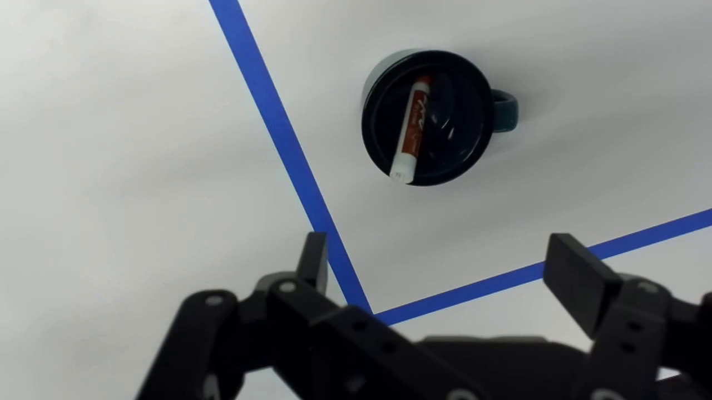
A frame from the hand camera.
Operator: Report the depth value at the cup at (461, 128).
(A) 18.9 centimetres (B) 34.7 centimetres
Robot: B
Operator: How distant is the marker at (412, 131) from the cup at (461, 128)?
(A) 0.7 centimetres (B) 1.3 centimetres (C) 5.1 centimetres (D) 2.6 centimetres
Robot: C
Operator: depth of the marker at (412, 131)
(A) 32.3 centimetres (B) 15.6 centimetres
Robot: A
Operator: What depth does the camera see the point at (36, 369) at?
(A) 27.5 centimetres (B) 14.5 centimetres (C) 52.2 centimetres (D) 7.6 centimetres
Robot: C
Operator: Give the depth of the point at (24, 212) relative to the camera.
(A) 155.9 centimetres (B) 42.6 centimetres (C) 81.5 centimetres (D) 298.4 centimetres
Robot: B
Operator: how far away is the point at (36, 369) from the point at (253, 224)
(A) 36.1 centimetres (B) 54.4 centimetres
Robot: A
